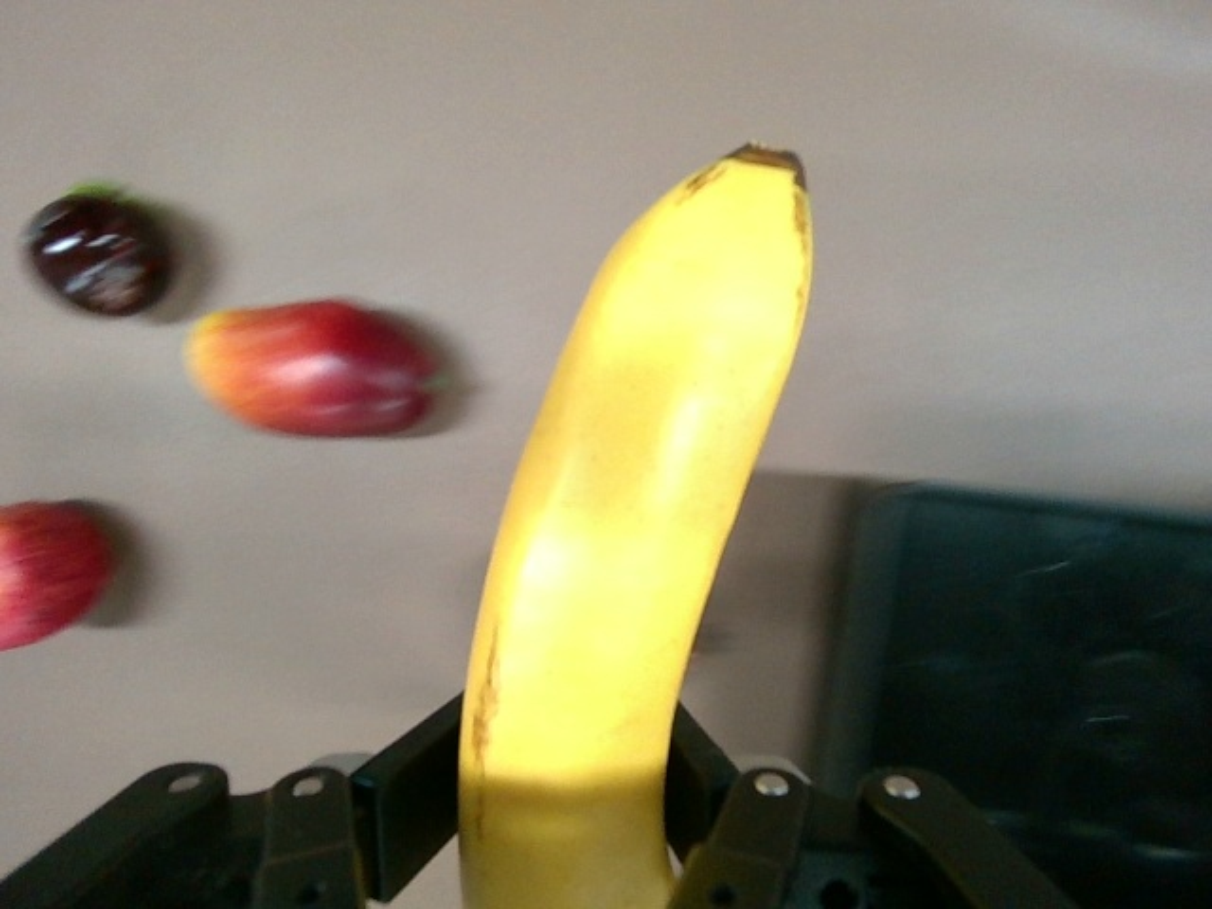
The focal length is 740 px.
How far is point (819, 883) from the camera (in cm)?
10.1
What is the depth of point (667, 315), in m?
0.111
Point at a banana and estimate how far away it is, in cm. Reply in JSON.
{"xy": [635, 552], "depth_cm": 11.2}
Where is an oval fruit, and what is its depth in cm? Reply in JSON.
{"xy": [313, 366], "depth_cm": 32.7}
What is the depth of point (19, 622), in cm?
34.8
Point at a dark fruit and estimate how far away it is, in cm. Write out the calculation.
Location: (95, 252)
Edge pixels: (98, 196), (98, 313)
Size in pixels = 313 - 196 = 117 px
Actual size ≈ 5.4 cm
Distance from the camera = focal length * actual size / size in pixels = 740 * 5.4 / 117 = 34.2 cm
